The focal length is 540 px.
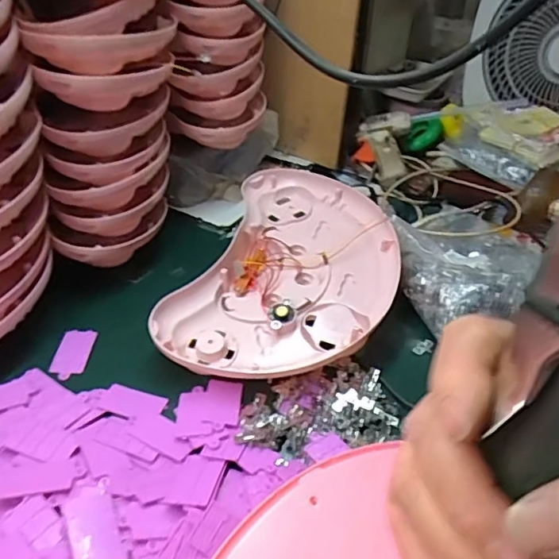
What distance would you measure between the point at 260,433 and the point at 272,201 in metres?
0.353

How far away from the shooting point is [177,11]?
0.660 m

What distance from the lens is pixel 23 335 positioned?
0.562 metres

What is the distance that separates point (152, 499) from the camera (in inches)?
16.21

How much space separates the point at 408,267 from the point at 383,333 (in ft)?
0.300

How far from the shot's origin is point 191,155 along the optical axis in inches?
30.35

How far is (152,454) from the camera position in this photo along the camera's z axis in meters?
0.463

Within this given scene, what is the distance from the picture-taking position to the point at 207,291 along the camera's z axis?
1.960ft

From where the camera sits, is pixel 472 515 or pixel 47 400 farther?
pixel 47 400

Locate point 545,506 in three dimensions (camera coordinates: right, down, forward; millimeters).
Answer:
(72, 61, 146)

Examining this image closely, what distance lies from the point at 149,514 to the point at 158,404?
0.124 metres

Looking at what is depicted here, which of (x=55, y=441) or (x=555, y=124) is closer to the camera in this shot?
(x=55, y=441)

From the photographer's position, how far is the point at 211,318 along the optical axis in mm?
585

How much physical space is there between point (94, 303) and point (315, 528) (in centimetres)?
38.5

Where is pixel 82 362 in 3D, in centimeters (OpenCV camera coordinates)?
(-20.3, 8.6, 55.5)

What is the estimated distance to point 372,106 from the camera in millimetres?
994

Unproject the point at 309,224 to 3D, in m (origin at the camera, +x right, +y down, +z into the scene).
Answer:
(0.039, -0.073, 0.711)

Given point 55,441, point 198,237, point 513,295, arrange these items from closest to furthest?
point 55,441
point 513,295
point 198,237

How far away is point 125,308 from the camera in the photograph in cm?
63.9

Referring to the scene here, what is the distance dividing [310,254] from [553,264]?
527 mm

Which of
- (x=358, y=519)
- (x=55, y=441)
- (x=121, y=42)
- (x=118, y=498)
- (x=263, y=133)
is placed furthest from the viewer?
(x=263, y=133)

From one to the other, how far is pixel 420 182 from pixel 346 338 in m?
0.427

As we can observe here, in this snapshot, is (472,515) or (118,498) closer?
(472,515)
